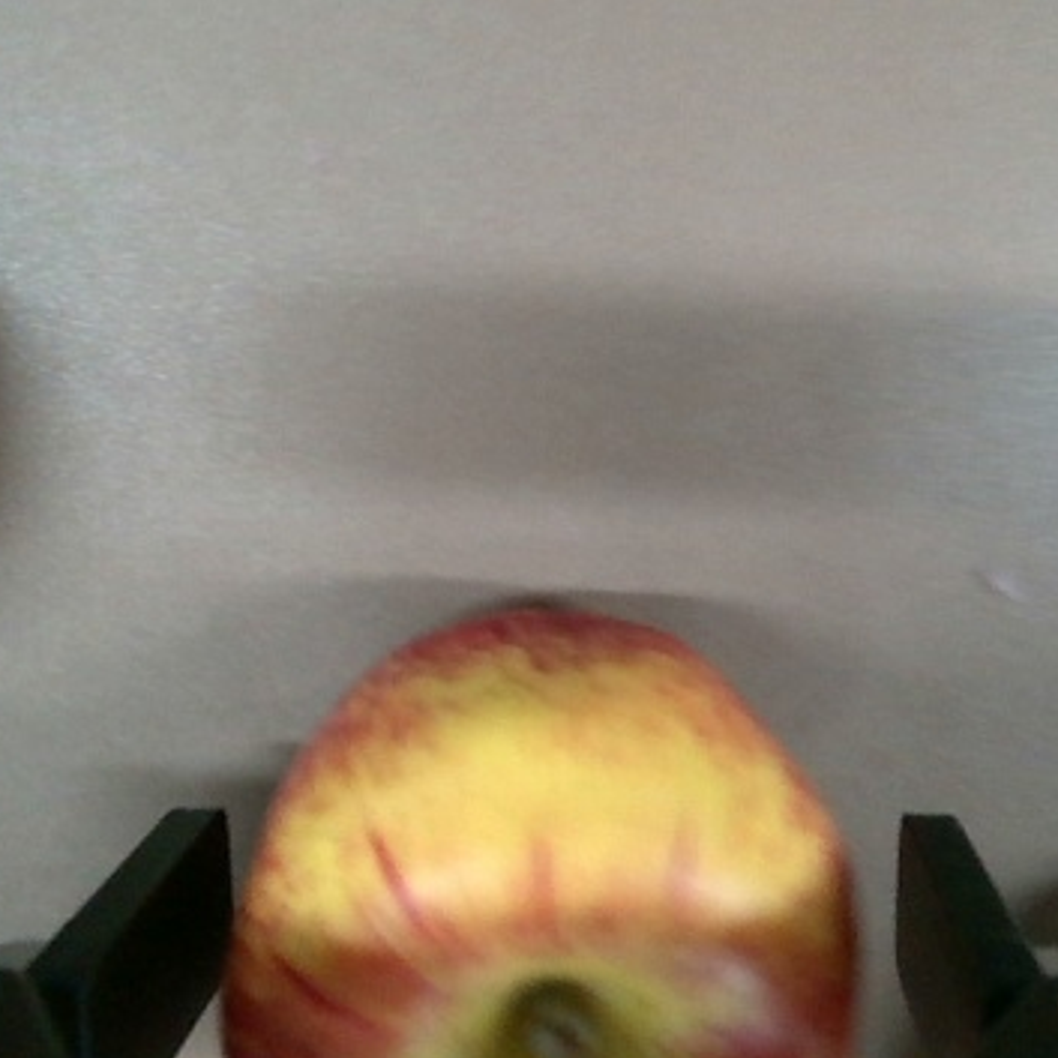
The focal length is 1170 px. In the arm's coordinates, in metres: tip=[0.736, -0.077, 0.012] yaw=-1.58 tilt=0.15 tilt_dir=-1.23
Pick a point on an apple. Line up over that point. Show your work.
Apple: pixel (540, 894)
Spot straight below the gripper: (563, 880)
Error right in the image ≈ -0.005 m
Error up in the image ≈ 0.021 m
Image right, in the arm's axes = (cos(yaw), sin(yaw)) = (cos(-1.58), sin(-1.58)) = (-0.009, -1.000)
Image up, in the arm's axes = (-sin(yaw), cos(yaw)) = (1.000, -0.009)
Move = error right × image right + error up × image up = -0.005 × (-0.009, -1.000) + 0.021 × (1.000, -0.009) = (0.021, 0.005) m
New position = tip + move = (0.736, -0.077) + (0.021, 0.005) = (0.757, -0.072) m
Length of the move = √(0.021² + 0.005²) = 0.022 m
Lined up before the move (within 0.02 m)? 0.022 ≥ 0.02, so no
